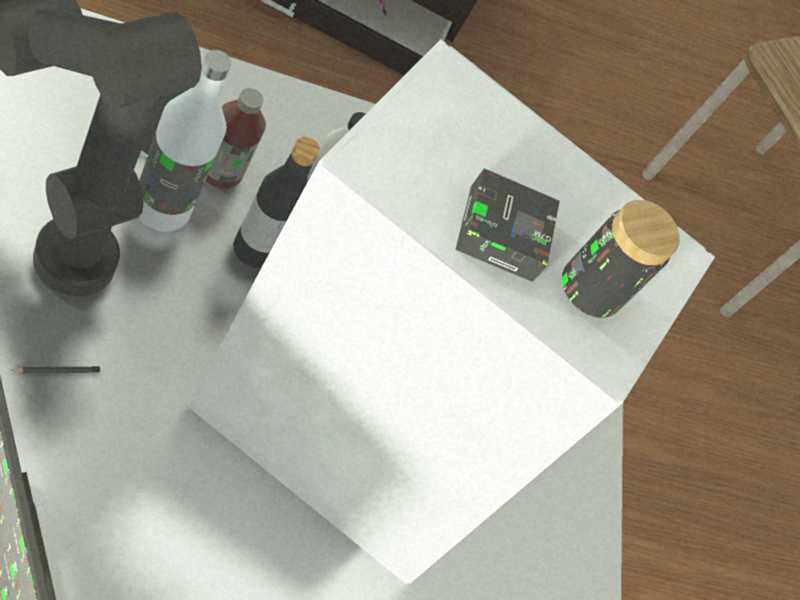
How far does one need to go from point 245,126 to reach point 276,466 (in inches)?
16.76

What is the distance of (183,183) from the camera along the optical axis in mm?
1598

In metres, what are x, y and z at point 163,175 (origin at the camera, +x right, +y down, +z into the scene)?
(-0.284, -0.149, 1.592)

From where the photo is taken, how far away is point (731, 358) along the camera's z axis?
2.964 metres

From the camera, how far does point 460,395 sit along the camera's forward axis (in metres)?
1.271

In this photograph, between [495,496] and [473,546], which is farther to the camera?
[473,546]

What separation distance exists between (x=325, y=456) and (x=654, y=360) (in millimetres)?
1538

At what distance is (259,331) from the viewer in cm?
139.0

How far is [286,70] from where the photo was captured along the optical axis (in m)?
2.907

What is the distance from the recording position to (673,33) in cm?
343.3

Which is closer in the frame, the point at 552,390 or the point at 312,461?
the point at 552,390

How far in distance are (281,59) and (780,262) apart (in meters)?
1.167

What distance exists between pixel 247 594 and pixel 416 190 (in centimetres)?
56.2

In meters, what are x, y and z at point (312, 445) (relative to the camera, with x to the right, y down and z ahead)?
(-0.098, 0.163, 1.483)

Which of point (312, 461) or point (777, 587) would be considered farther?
point (777, 587)

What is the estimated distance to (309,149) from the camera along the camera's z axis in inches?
60.57

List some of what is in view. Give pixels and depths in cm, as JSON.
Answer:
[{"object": "bottle", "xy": [184, 148], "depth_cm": 153.9}]

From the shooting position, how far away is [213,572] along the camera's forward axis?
4.905ft
